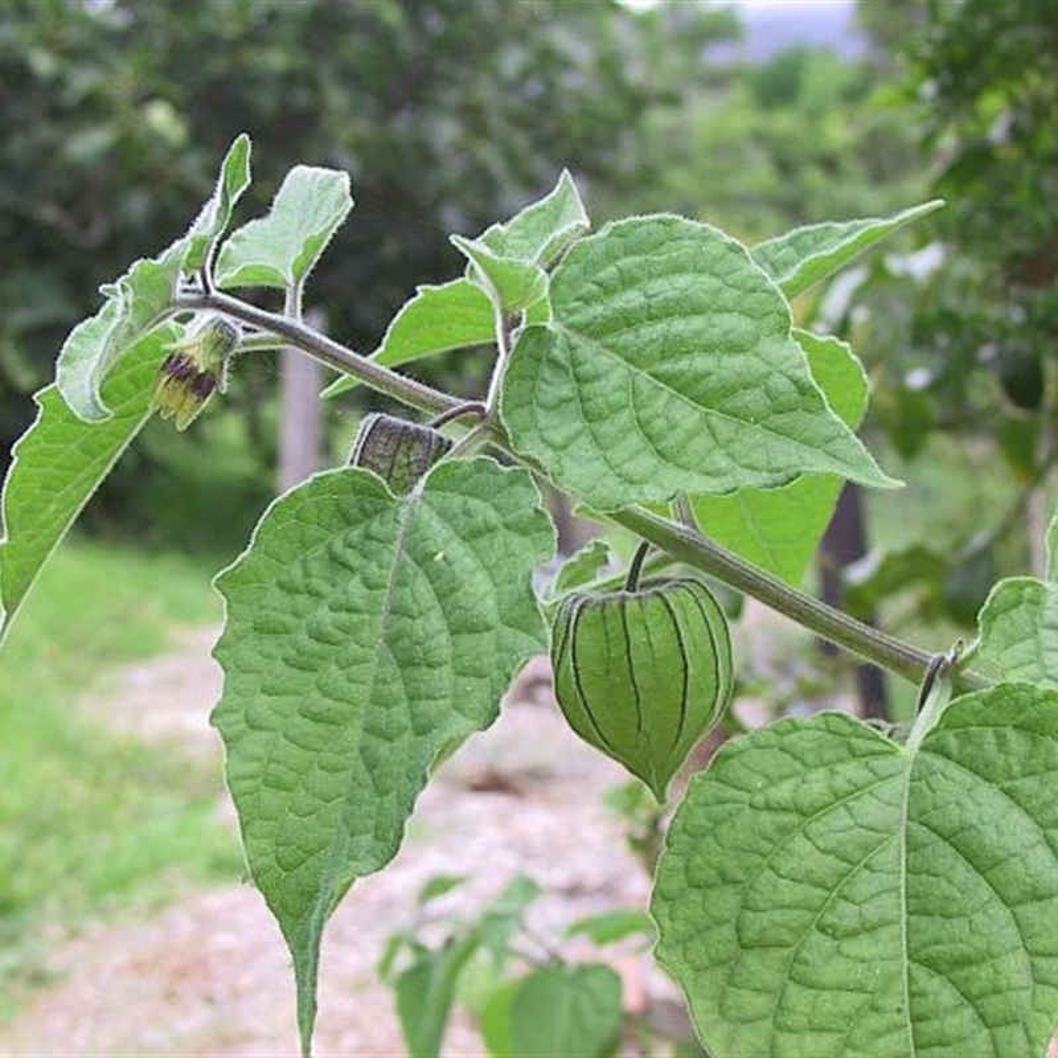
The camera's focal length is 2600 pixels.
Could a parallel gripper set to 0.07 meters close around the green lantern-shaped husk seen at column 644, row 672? Yes.
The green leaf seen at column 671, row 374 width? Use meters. About 0.048 meters.
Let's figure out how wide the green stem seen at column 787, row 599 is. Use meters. About 0.005 meters.
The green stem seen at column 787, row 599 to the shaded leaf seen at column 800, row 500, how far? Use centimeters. About 9.6 centimeters.
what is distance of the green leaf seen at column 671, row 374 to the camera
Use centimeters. About 42.8 centimeters.
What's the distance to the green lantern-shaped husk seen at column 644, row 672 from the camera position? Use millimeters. About 468 millimeters.
